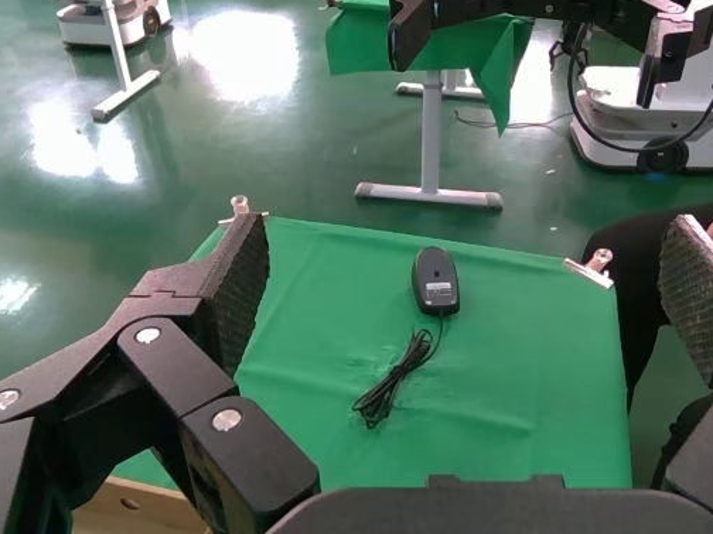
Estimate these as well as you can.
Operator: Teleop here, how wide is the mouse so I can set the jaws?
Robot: 6.2 cm
